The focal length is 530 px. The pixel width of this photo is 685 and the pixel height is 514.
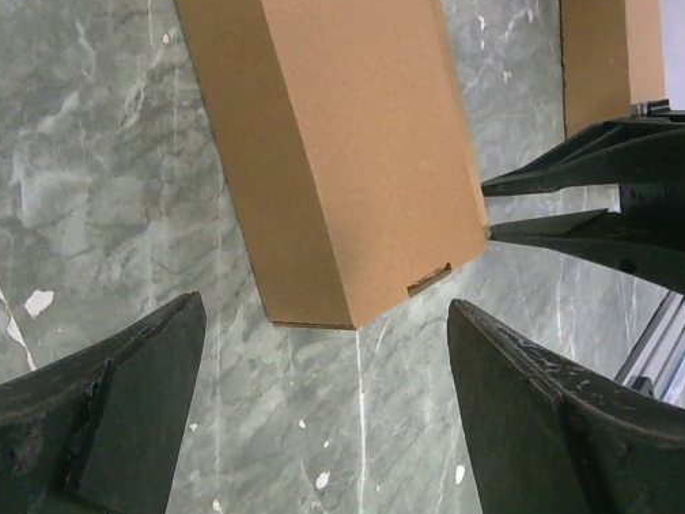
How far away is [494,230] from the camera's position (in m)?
0.302

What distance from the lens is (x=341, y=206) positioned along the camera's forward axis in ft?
0.599

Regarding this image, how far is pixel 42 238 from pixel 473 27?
296 millimetres

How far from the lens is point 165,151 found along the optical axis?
0.194 metres

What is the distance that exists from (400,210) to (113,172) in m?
0.104

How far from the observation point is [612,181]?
9.51 inches

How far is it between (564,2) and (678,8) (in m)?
0.194

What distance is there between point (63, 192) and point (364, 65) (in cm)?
11.3

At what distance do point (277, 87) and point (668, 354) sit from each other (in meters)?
0.578

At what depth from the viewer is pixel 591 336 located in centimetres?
44.9

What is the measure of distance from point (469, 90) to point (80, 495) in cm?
32.4

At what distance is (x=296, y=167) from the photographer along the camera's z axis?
0.585ft

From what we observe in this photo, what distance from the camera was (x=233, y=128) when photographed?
19.6 centimetres

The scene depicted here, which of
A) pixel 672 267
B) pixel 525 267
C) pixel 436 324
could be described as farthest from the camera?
pixel 525 267

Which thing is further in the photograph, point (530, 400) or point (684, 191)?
point (684, 191)

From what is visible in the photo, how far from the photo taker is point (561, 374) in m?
0.091

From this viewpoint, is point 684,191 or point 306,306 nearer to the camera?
point 306,306

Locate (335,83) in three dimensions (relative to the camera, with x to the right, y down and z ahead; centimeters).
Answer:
(-0.3, -6.0, 18.4)

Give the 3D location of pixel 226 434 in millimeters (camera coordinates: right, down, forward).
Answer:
(-45, 68, 205)

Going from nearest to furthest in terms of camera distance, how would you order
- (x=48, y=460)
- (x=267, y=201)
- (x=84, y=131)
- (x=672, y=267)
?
1. (x=48, y=460)
2. (x=84, y=131)
3. (x=267, y=201)
4. (x=672, y=267)

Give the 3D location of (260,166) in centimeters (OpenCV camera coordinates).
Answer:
(-3.0, -3.3, 19.2)

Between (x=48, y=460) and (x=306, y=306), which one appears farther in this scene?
(x=306, y=306)

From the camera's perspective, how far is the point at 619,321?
492mm
